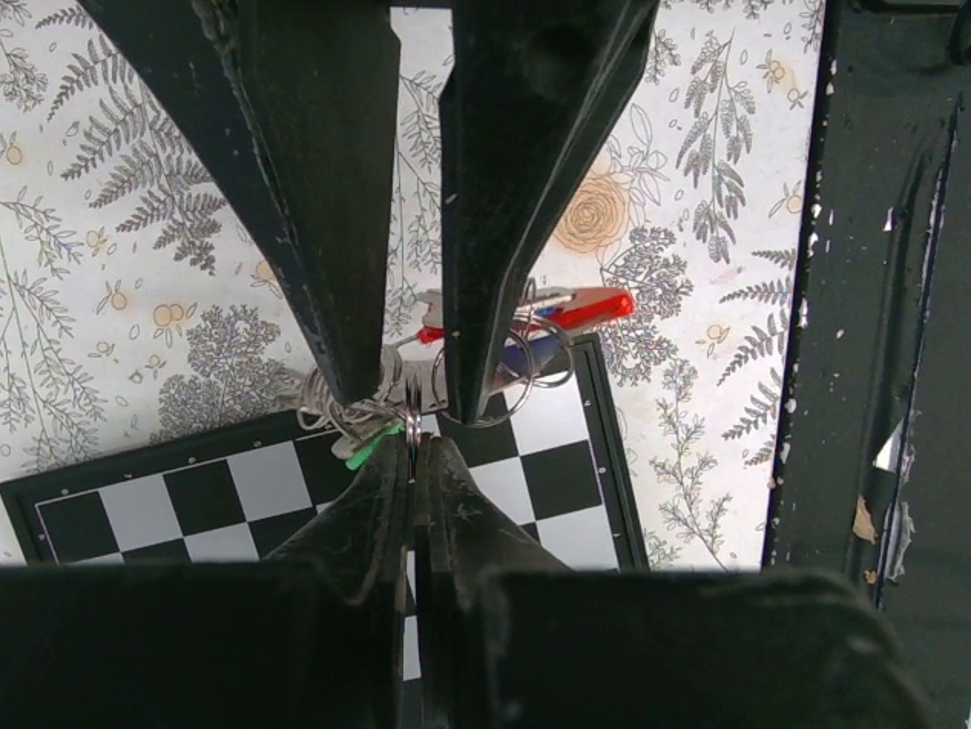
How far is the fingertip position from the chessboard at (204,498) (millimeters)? 226
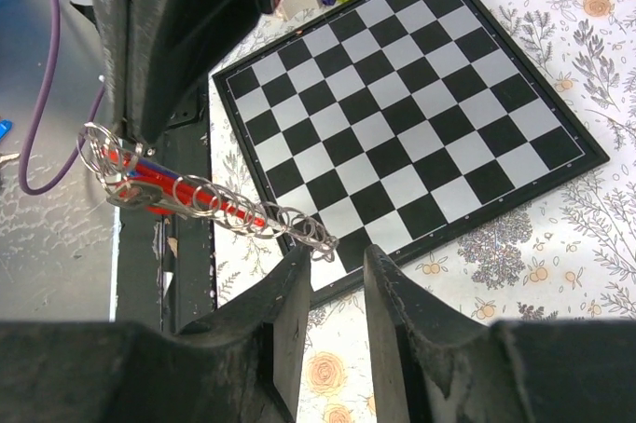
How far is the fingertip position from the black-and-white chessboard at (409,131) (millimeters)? 297
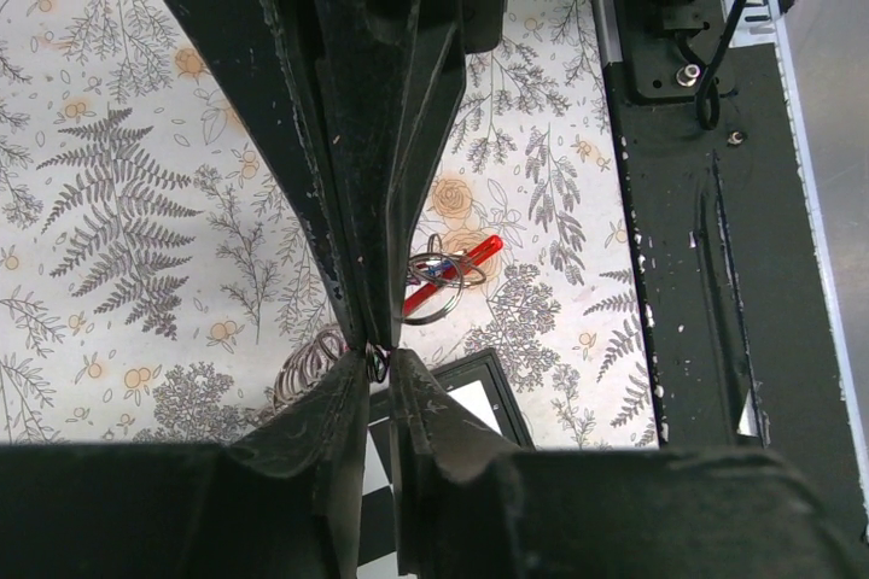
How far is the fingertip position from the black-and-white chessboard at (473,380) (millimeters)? 170
